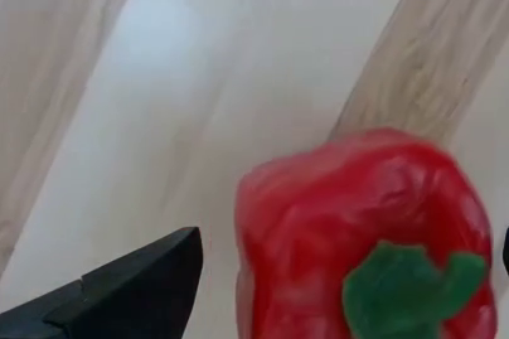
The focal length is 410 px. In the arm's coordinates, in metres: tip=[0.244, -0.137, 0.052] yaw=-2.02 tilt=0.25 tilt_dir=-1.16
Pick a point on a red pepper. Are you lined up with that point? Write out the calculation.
Red pepper: pixel (372, 195)
Going straight down, the gripper lands at: (354, 248)
Error right in the picture ≈ -0.001 m
Error up in the picture ≈ 0.017 m
Picture right, in the arm's axes = (cos(yaw), sin(yaw)) = (cos(-2.02), sin(-2.02)) = (-0.434, -0.901)
Picture up, in the arm's axes = (-sin(yaw), cos(yaw)) = (0.901, -0.434)
Move = error right * picture right + error up * picture up = -0.001 * (-0.434, -0.901) + 0.017 * (0.901, -0.434) = (0.016, -0.006) m
Target = tip + move = (0.244, -0.137) + (0.016, -0.006) = (0.260, -0.143) m
Length of the move = sqrt(0.016^2 + (-0.006)^2) = 0.017 m
Lined up (within 0.02 m)? 0.017 < 0.02, so yes
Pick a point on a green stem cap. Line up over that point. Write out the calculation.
Green stem cap: pixel (403, 296)
Going straight down, the gripper lands at: (354, 248)
Error right in the picture ≈ 0.006 m
Error up in the picture ≈ -0.005 m
Picture right, in the arm's axes = (cos(yaw), sin(yaw)) = (cos(-2.02), sin(-2.02)) = (-0.434, -0.901)
Picture up, in the arm's axes = (-sin(yaw), cos(yaw)) = (0.901, -0.434)
Move = error right * picture right + error up * picture up = 0.006 * (-0.434, -0.901) + (-0.005) * (0.901, -0.434) = (-0.007, -0.003) m
Target = tip + move = (0.244, -0.137) + (-0.007, -0.003) = (0.237, -0.140) m
Length of the move = sqrt((-0.007)^2 + (-0.003)^2) = 0.008 m
Lined up to begin with (within 0.02 m)? 0.008 < 0.02, so yes
